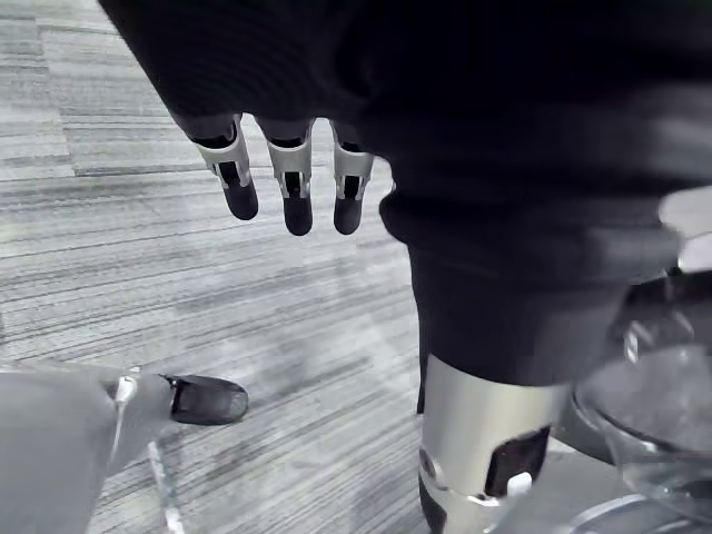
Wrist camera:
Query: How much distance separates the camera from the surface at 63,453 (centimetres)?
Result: It's roughly 18.0 centimetres from the lens.
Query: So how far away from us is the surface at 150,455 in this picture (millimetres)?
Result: It's 479 millimetres away.
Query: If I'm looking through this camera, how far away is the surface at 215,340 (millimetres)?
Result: Its depth is about 561 millimetres.
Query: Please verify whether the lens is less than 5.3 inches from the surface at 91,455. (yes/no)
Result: No.
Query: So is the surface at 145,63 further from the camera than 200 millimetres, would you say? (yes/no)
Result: No.
